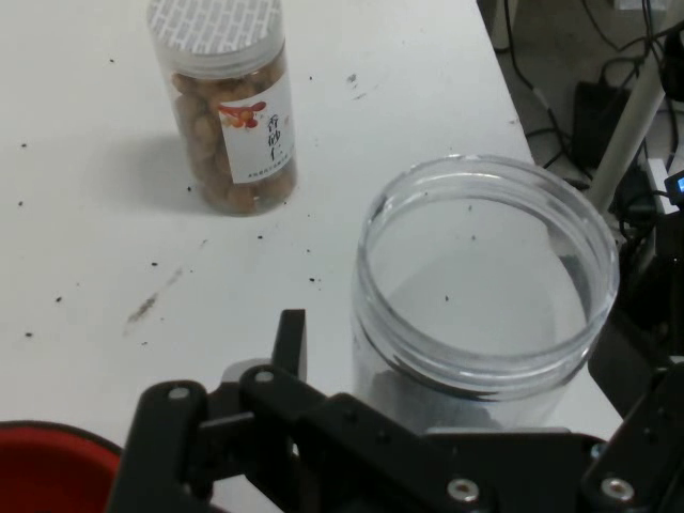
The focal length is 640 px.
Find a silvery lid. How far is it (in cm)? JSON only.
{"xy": [205, 37], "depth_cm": 29.8}
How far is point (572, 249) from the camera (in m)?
0.16
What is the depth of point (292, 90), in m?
0.46
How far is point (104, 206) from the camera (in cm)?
39.4
